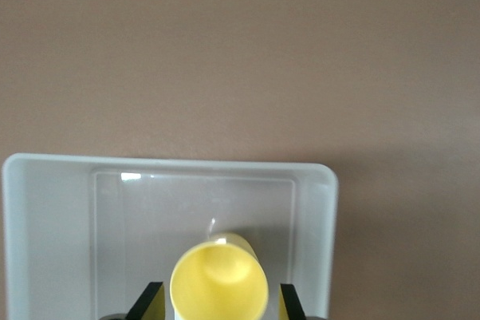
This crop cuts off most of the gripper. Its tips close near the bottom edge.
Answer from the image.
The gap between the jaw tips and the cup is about 0.16 m.
